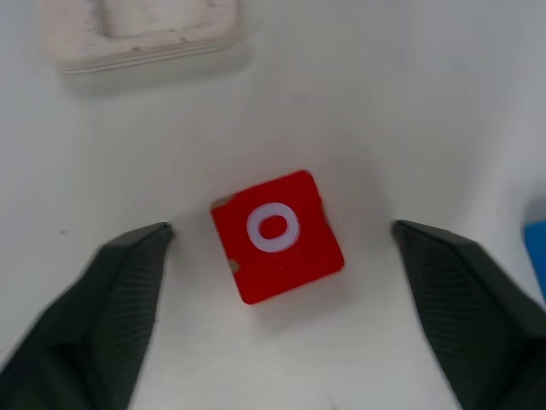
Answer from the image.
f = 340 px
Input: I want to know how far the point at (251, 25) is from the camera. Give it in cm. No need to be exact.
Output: 10 centimetres
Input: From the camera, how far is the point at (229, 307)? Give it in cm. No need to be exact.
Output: 10 centimetres
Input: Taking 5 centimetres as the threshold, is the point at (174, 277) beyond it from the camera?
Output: Yes
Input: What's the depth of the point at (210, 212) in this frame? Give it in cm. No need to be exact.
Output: 10 centimetres
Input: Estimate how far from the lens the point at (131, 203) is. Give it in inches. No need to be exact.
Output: 4 inches
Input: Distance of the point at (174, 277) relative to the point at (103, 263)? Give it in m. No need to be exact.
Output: 0.03 metres
